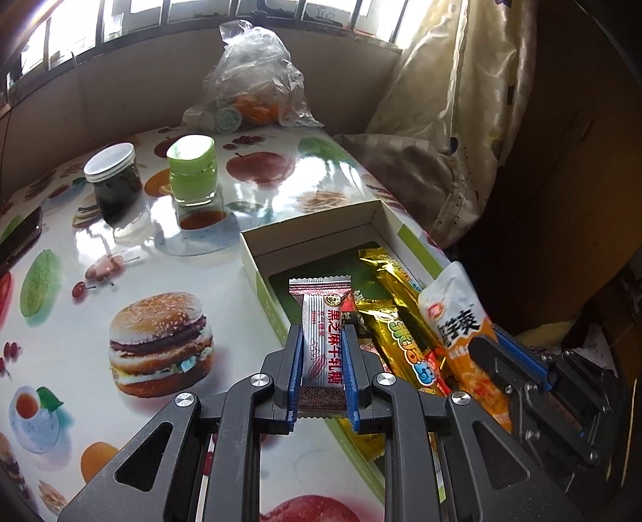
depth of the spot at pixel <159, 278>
18.2 centimeters.
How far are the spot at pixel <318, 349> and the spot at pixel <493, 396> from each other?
11.3 centimeters.
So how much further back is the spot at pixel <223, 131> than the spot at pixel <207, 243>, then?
13.3 centimeters.
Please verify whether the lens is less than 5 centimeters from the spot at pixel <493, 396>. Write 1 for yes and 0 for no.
0
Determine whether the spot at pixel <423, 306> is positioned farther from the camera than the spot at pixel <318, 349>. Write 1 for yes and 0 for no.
1
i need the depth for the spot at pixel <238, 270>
20.4 centimeters.
